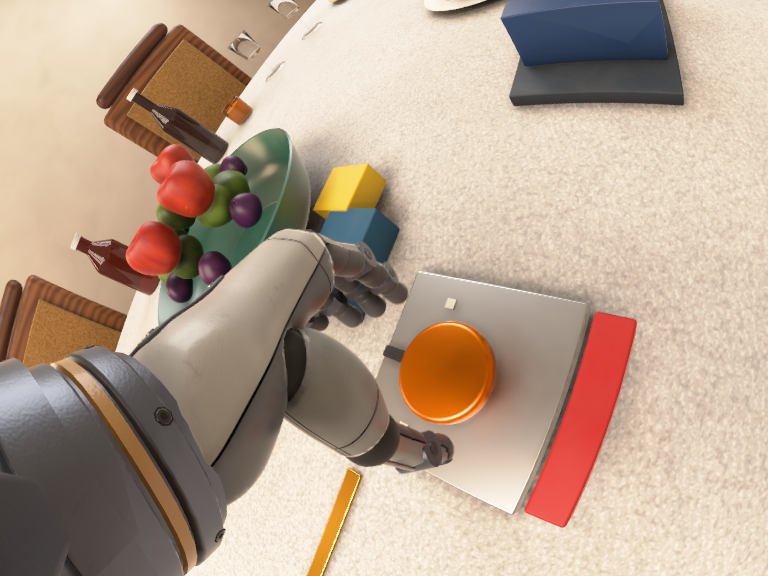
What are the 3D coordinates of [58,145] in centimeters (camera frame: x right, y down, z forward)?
(-208.1, -91.1, 152.1)

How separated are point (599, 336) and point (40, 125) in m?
2.801

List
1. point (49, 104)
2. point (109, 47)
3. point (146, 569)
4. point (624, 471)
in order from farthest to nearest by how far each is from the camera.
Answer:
point (109, 47) → point (49, 104) → point (624, 471) → point (146, 569)

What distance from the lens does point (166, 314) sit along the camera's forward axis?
495 mm

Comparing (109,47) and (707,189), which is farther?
(109,47)

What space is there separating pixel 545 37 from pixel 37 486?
0.425 metres

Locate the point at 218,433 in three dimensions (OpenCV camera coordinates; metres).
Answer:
(-0.035, 0.030, 0.066)

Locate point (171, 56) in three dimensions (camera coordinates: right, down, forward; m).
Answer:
(-0.883, -0.962, 1.107)

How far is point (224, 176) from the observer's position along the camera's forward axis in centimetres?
40.3

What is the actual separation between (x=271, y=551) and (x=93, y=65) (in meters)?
2.815

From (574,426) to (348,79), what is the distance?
0.663m

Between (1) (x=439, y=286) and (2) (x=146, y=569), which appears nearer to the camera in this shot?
(2) (x=146, y=569)

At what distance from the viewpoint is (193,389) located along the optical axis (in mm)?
67

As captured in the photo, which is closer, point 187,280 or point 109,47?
point 187,280

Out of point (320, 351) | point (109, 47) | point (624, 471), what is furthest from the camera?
point (109, 47)

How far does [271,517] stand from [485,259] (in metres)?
0.343

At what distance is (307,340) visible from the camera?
0.100 meters

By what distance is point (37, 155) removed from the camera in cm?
142.5

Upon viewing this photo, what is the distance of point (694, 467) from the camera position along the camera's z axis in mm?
143

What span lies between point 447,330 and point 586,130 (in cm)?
22.6

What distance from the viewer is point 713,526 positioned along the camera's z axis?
0.118 metres

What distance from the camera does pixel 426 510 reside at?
0.239 m

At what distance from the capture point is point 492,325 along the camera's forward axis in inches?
10.00
